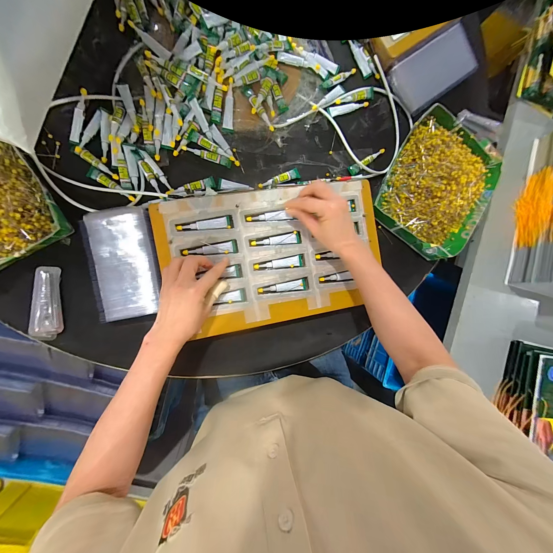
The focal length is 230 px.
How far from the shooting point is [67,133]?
35.7cm

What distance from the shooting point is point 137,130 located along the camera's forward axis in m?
0.371

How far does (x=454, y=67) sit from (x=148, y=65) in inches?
22.01

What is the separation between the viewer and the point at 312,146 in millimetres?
436

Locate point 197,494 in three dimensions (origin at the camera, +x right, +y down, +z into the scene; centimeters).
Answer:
(-6.5, 18.1, 19.3)

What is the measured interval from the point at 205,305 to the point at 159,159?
25.7 centimetres

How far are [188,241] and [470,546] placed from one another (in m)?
0.404

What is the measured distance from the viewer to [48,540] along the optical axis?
0.687 ft

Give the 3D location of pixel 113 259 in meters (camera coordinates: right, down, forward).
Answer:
(-0.259, -0.027, 0.368)

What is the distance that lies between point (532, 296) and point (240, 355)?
680 mm

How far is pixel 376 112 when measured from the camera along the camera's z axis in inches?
17.93

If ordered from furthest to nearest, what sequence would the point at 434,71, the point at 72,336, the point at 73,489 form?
the point at 434,71
the point at 72,336
the point at 73,489

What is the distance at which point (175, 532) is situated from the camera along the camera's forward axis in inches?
6.88

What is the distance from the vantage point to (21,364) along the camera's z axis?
46.9 centimetres

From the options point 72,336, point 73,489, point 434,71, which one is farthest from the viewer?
point 434,71

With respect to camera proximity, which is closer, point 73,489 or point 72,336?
point 73,489

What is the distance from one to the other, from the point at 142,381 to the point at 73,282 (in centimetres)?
21.5

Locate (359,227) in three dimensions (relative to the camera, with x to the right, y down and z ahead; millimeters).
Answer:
(148, -88, 417)

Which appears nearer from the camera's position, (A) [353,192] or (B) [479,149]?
(A) [353,192]

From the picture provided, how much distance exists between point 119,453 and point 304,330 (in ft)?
1.041

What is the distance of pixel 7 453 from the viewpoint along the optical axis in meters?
0.478

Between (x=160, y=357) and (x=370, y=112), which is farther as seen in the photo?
(x=370, y=112)

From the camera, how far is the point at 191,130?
0.386 meters
